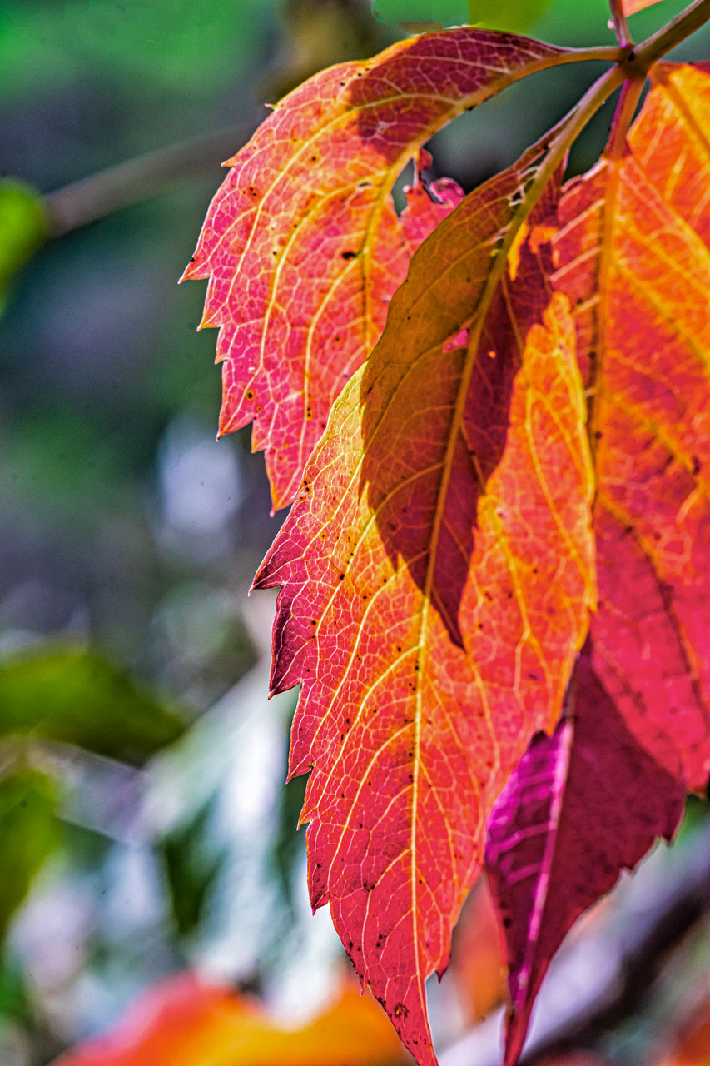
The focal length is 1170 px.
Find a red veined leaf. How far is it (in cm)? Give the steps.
Pixel: (329, 228)
Endpoints: (226, 429), (444, 32)
Size in the image = √((444 - 226)² + (429 - 32)²) = 453 px
Actual size ≈ 5.3 cm
Distance = focal length · actual size / size in the image = 1170 · 5.3 / 453 = 13.7 cm
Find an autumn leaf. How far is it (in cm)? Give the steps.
Pixel: (434, 585)
Endpoints: (402, 1038), (498, 175)
Size in the image = √((498 - 402)² + (1038 - 175)²) = 868 px
Actual size ≈ 9.3 cm
Distance = focal length · actual size / size in the image = 1170 · 9.3 / 868 = 12.5 cm
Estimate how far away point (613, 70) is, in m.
0.128
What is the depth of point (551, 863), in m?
0.135
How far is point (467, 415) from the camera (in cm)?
12.6
